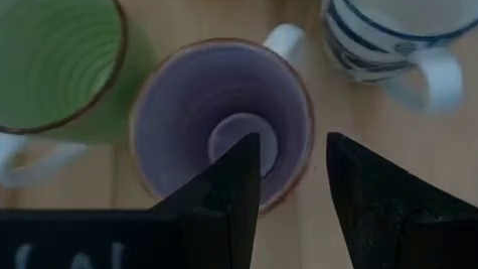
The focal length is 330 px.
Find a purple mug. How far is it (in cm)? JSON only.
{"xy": [223, 91], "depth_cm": 19.5}
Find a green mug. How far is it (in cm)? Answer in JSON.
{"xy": [56, 62], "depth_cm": 20.4}
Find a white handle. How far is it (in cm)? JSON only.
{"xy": [7, 144], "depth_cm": 16.5}
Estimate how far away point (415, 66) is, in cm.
18.8
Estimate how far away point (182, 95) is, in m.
0.175
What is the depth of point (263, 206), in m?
0.134
